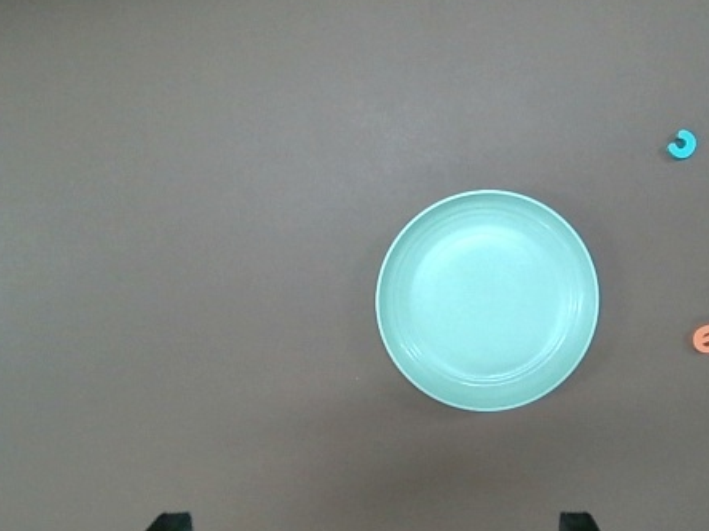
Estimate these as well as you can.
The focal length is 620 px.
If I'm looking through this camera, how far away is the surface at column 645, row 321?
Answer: 0.545 m.
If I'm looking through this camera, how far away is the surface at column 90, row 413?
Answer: 0.614 m.
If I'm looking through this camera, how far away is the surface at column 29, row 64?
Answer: 0.606 m.
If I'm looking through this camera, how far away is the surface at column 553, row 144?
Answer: 0.549 m.
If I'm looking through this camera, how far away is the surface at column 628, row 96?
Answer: 0.539 m.
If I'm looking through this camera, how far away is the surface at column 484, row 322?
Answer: 0.556 m.
